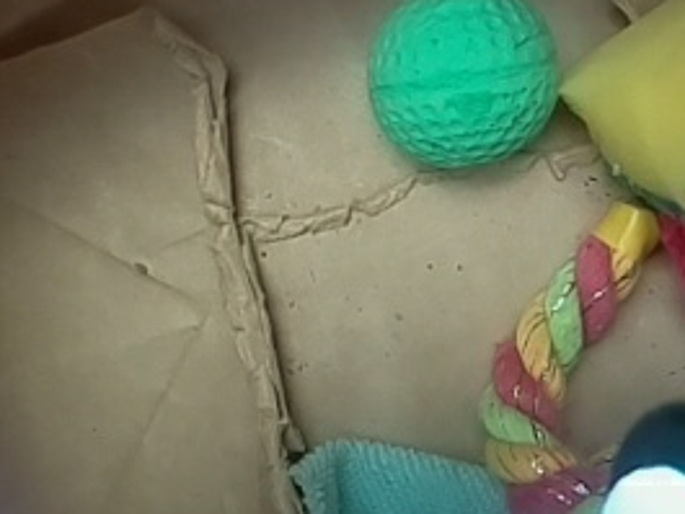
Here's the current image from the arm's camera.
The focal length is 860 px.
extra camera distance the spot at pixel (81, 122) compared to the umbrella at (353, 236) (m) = not in this picture
green ball in frame = yes
